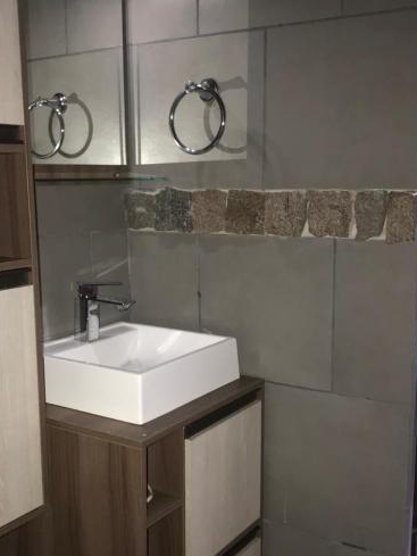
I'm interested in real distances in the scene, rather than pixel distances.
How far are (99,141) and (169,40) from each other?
1.28 ft

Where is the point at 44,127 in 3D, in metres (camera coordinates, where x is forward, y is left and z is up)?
(2.12, 0.49, 0.45)

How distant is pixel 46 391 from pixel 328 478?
0.90 metres

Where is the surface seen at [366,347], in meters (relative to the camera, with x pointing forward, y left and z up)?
(2.08, -0.45, -0.20)

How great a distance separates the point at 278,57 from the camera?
212cm

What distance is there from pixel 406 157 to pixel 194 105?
2.29 ft

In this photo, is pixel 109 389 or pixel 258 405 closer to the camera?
pixel 109 389

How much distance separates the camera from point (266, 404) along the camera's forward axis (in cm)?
226

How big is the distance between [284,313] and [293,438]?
396 millimetres

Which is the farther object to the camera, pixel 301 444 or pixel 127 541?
pixel 301 444

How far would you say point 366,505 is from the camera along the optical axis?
2136 mm

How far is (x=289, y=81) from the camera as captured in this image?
2.11 m

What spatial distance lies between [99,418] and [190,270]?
69cm

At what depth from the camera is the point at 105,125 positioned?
2329 millimetres

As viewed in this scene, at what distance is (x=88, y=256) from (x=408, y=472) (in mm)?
1188

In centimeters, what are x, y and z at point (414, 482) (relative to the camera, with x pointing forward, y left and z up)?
(212, -60, -60)

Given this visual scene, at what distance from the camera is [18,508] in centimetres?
166

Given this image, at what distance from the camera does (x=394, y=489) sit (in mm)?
2089

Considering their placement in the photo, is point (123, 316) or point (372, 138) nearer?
point (372, 138)

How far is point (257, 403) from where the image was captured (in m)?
2.21

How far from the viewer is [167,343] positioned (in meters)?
2.32
